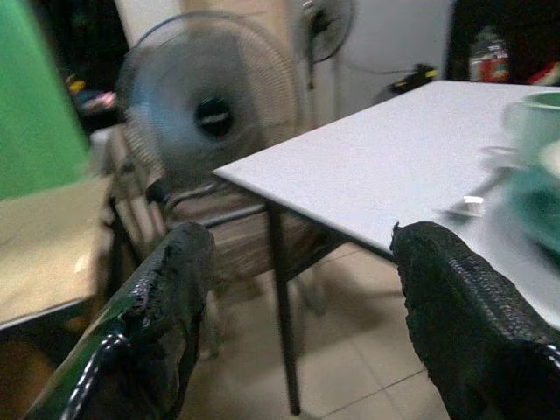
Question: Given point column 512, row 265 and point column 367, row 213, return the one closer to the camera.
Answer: point column 512, row 265

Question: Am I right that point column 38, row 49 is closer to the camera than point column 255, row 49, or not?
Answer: yes

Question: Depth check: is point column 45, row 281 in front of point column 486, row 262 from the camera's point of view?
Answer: no

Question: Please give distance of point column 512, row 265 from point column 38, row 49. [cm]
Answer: 65.2

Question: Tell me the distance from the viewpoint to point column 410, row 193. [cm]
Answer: 41.2

